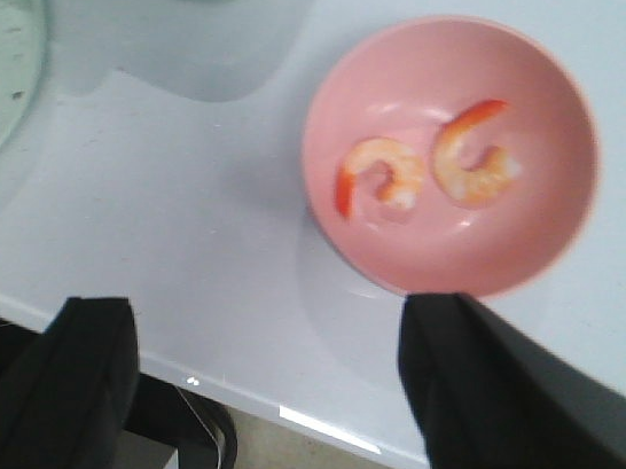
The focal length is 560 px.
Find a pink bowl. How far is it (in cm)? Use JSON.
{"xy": [417, 72], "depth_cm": 28.1}
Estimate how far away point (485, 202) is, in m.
0.286
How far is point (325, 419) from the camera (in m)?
0.277
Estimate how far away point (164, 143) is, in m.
0.303
